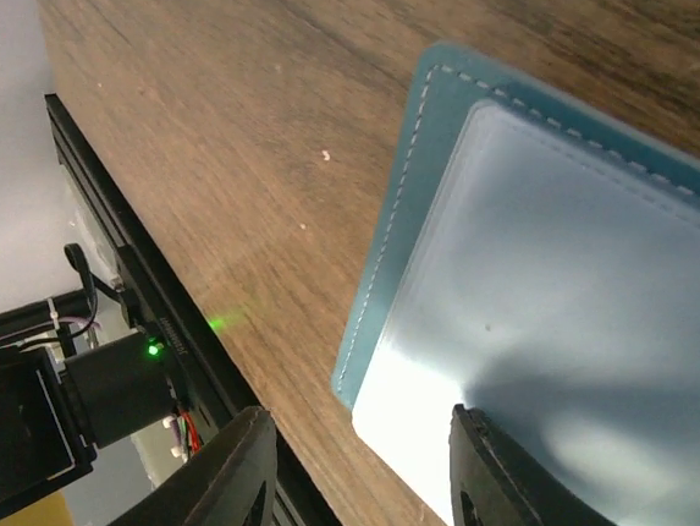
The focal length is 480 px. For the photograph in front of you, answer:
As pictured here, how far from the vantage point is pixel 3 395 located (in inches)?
10.09

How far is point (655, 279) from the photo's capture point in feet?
0.210

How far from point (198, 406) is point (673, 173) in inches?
11.69

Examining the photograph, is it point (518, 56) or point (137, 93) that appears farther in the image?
point (137, 93)

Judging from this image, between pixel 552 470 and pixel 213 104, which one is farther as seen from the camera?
pixel 213 104

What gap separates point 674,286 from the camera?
0.206 feet

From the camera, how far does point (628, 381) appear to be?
0.071 m

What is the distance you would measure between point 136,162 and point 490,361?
0.259m

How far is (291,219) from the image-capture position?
6.34 inches

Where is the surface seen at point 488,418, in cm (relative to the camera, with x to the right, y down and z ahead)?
(2.5, 2.8, 8.5)

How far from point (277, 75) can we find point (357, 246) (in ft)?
0.184

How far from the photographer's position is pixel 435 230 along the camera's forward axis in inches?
3.43

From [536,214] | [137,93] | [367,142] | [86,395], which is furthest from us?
[86,395]

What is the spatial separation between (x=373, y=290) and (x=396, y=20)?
5.9 cm

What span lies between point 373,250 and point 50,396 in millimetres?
259

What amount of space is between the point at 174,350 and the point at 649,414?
28.8 centimetres

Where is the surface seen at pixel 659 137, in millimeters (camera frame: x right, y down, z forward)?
(46, -19, 69)

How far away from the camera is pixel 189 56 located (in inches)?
7.19

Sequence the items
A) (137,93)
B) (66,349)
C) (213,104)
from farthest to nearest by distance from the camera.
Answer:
(66,349), (137,93), (213,104)

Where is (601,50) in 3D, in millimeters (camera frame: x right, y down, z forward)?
(38, -32, 72)

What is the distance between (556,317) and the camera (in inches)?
2.98

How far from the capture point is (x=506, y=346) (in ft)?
0.278

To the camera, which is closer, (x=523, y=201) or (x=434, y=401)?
(x=523, y=201)
